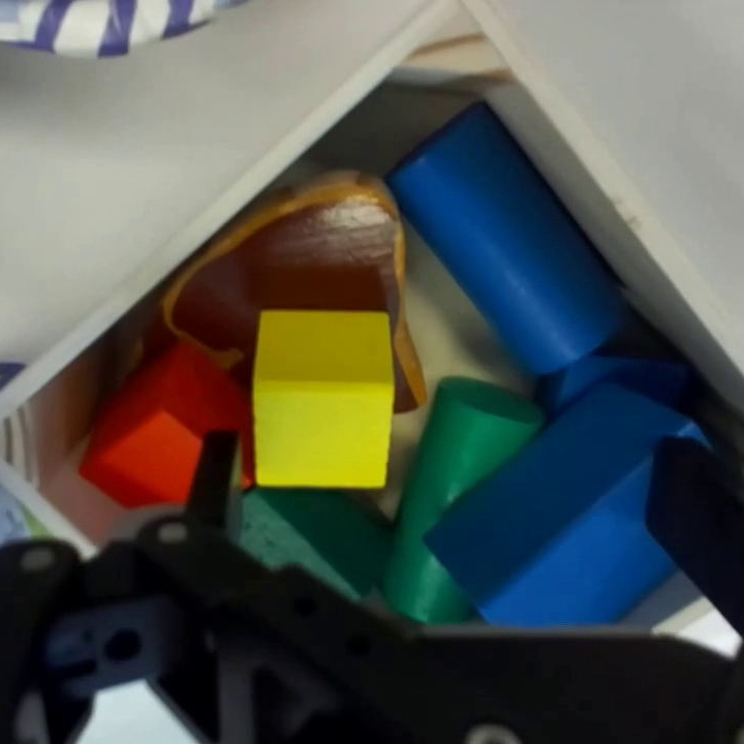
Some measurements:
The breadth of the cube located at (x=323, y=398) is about 3.0 cm.
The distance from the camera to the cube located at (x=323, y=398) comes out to 16.1 cm.
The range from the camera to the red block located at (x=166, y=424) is 17.0 cm.
